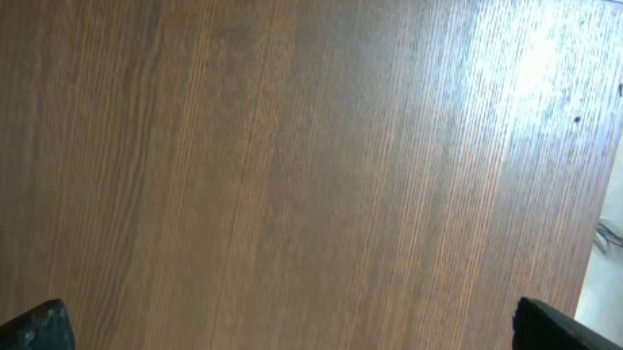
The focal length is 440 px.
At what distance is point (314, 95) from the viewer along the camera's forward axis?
1.156 ft

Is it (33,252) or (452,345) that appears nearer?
(33,252)

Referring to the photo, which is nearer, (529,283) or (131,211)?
(131,211)

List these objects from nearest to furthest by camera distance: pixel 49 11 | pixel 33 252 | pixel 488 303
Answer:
pixel 49 11, pixel 33 252, pixel 488 303

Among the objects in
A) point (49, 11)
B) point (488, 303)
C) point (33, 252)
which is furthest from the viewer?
point (488, 303)

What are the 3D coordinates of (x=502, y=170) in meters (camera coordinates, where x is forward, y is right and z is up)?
(0.372, 0.157, 0.004)

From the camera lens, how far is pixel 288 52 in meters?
0.347

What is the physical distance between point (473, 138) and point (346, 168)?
0.351 feet

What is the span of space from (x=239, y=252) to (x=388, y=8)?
0.756 ft

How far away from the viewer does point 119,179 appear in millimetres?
347

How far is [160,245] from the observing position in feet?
1.169

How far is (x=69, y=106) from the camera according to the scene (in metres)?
0.337

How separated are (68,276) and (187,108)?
17.2 centimetres

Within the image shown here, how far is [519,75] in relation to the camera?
1.193 feet

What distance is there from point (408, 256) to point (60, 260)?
0.291 m

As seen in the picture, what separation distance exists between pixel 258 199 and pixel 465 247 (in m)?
0.178

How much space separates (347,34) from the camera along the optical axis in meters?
0.349

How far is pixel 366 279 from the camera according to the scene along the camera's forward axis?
1.228ft

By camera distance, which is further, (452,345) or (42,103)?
(452,345)

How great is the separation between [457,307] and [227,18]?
0.306 m

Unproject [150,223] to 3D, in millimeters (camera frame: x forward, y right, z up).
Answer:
(354, -133, -40)

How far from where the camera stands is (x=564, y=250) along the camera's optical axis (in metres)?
0.385

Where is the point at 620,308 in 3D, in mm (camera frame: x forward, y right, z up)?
(1374, 923, -400)
